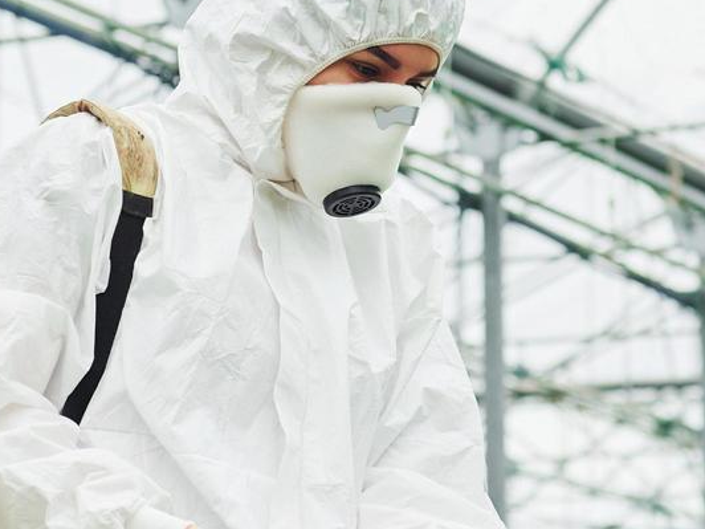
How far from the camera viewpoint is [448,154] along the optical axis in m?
11.3

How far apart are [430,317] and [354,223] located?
14 cm

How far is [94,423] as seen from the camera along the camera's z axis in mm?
2389

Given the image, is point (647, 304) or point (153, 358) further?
point (647, 304)

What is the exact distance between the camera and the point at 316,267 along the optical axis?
2.56 metres

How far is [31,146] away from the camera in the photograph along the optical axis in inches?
94.5

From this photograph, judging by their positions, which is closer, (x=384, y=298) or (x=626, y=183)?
(x=384, y=298)

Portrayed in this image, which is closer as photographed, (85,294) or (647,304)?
(85,294)

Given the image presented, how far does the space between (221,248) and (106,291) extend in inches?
4.7

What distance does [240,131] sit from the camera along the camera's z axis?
251cm

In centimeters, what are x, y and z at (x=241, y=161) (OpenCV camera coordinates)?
(-11, -10, 254)

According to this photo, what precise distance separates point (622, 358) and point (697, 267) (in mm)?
4502

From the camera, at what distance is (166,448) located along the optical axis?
7.83 feet

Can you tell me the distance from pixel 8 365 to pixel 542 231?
34.8ft

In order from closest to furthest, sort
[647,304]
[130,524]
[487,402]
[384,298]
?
[130,524] → [384,298] → [487,402] → [647,304]

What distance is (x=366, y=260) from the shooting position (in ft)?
8.71

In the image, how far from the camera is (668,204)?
43.4ft

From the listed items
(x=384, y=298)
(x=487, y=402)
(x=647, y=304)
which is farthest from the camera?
(x=647, y=304)

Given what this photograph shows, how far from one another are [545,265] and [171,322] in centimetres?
1391

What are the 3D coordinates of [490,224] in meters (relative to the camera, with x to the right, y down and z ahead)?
(0.65, -0.19, 11.71)

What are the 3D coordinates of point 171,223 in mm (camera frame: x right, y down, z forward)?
(-175, -40, 2442)

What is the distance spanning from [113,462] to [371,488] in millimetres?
372

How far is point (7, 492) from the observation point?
7.36ft
